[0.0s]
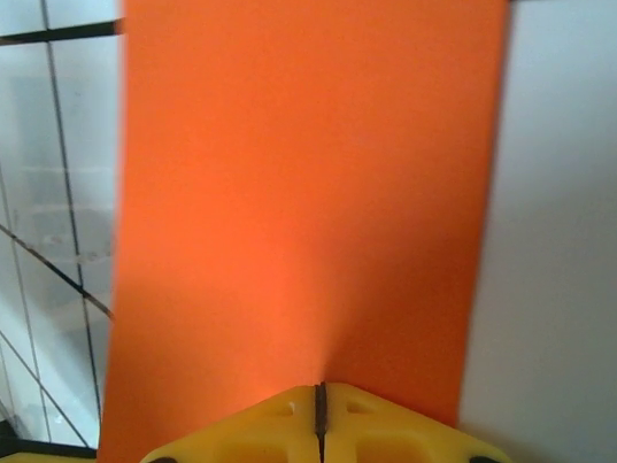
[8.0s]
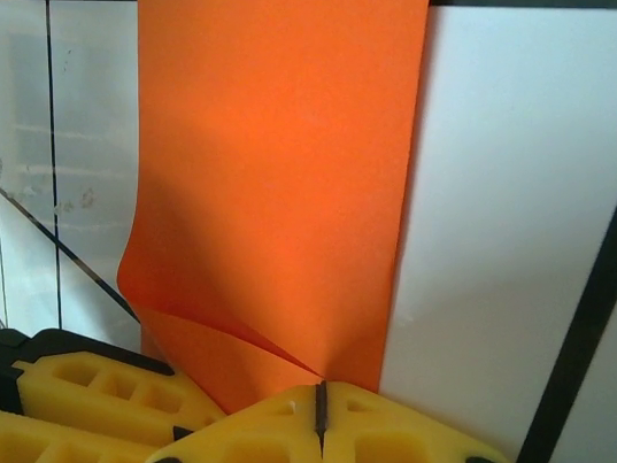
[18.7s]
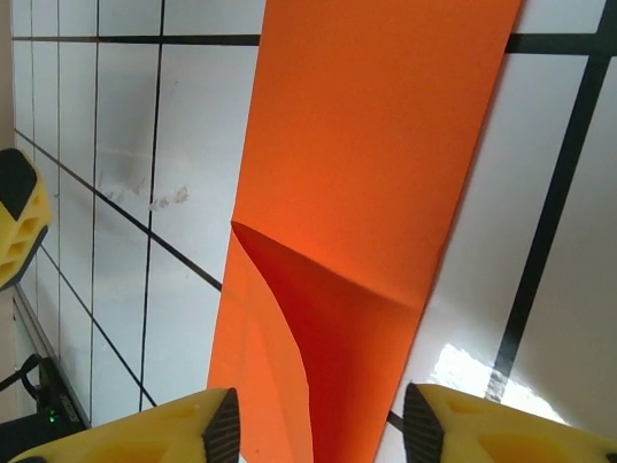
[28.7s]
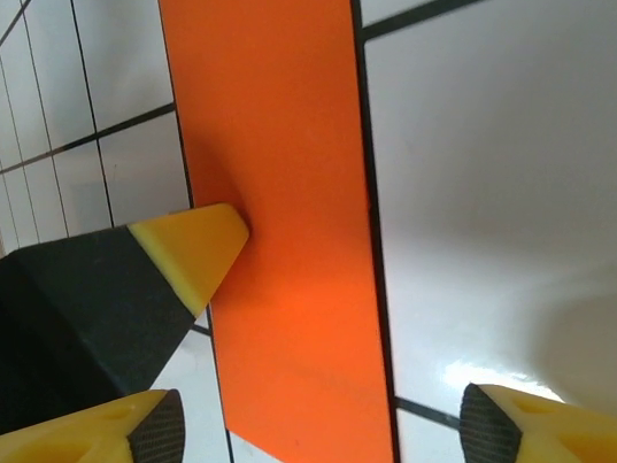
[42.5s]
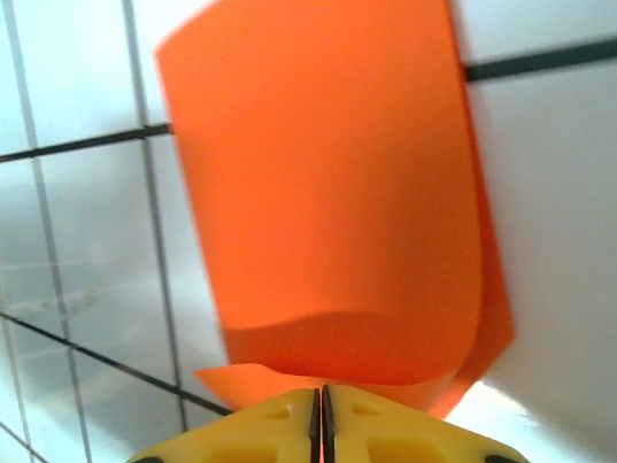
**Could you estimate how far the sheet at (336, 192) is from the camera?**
11.4 centimetres.

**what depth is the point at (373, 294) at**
11.1 centimetres.

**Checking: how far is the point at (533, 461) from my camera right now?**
9.3 centimetres.

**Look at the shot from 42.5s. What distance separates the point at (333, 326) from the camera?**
12.1 centimetres.

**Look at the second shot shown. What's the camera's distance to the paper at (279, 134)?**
9.5 centimetres.

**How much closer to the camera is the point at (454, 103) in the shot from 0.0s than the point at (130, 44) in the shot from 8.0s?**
6.9 centimetres.

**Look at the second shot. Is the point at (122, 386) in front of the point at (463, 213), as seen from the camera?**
No.

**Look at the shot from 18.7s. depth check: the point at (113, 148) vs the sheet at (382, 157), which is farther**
The point at (113, 148).

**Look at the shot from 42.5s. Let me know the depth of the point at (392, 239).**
10.6 centimetres.

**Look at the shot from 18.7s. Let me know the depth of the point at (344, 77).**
13.4 centimetres.

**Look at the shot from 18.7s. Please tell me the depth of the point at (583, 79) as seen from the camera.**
8.7 centimetres.

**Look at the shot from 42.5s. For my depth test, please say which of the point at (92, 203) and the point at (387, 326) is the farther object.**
The point at (92, 203).

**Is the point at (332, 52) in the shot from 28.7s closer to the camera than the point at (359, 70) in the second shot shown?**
No.

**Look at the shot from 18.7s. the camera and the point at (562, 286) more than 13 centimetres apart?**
No.

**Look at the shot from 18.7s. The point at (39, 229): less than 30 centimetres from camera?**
Yes.

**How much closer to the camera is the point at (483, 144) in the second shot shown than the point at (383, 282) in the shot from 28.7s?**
5.8 centimetres.

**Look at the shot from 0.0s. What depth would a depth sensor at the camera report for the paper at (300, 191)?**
8.8 centimetres.

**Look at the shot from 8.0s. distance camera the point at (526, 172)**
6.3 centimetres.

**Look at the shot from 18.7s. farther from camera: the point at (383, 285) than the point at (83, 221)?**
No.

